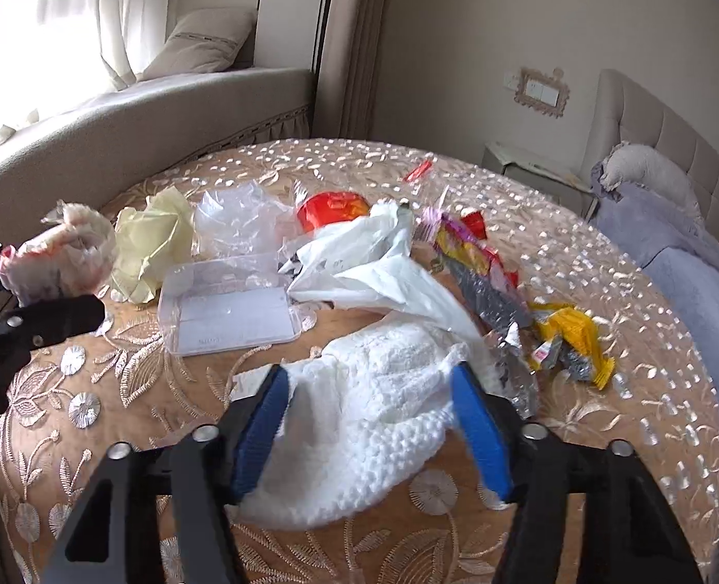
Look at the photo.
- Quick one: pixel (231, 363) nearer the lens than pixel (633, 191)?
Options: Yes | No
- Yes
- Quick one: pixel (345, 22) nearer the lens than pixel (509, 341)?
Options: No | Yes
- No
- Quick one: pixel (186, 316) nearer the lens than pixel (487, 69)?
Options: Yes | No
- Yes
- how far pixel (633, 191) from pixel (231, 363)
Options: 237 cm | 143 cm
- 143 cm
- What distance separates pixel (560, 293) from the camera?
Options: 12 cm | 26 cm
- 26 cm
